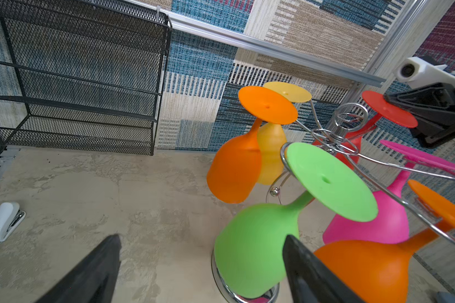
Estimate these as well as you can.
Prompt: How far do the fingertips need to slide left or right to match up with the stapler at (8, 217)?
A: 13.5 inches to the right B: 13.5 inches to the left
Response: B

Prompt: Going 17 inches along the direction the fingers point: short of the stapler at (8, 217) still?
A: No B: Yes
Response: A

